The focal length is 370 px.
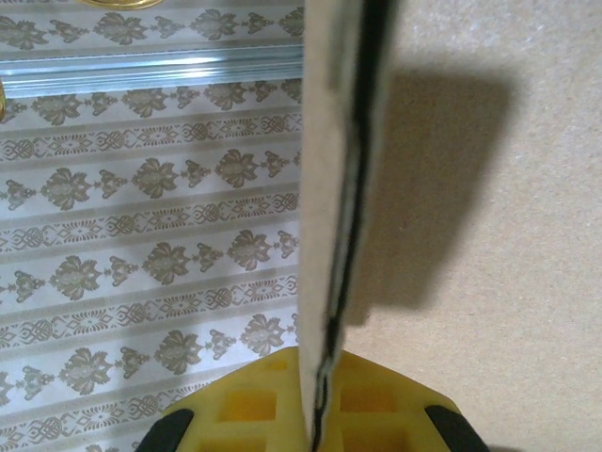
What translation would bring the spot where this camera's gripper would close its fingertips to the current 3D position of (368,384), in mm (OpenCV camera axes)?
(12, -4, -20)

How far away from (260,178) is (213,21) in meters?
0.250

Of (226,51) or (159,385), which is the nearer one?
(159,385)

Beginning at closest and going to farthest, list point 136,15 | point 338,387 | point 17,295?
point 338,387
point 136,15
point 17,295

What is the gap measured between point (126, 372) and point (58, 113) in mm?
426

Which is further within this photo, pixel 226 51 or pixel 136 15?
pixel 226 51

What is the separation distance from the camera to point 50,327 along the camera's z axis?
54.7cm

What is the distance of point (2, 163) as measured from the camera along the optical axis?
22.22 inches

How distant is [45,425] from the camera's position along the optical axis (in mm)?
530

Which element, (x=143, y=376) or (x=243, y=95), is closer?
(x=143, y=376)

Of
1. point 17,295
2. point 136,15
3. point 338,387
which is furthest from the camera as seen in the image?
point 17,295

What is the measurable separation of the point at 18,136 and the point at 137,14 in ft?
0.903

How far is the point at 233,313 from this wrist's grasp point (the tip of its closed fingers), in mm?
529

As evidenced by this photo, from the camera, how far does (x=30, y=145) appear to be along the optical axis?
1.886 feet

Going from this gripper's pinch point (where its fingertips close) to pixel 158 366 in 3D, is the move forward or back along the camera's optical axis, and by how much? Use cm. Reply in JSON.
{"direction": "forward", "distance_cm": 47.4}

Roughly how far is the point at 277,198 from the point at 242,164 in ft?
0.277

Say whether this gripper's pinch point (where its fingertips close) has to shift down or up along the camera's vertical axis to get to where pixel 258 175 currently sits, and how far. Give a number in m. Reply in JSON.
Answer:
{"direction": "up", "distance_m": 0.122}

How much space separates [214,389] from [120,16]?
0.592 metres

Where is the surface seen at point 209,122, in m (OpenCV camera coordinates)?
(-0.163, -0.177, 0.632)

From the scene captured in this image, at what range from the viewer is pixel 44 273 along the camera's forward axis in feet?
1.823

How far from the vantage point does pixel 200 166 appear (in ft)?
2.035

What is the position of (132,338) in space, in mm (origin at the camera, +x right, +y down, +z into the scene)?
(-266, 175, 566)

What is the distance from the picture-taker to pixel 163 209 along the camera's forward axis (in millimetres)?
600

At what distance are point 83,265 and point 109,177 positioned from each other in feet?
0.473

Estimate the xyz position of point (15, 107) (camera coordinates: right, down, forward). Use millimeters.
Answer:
(-459, -187, 578)

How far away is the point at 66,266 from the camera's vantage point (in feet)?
1.845

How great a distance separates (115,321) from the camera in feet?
1.852
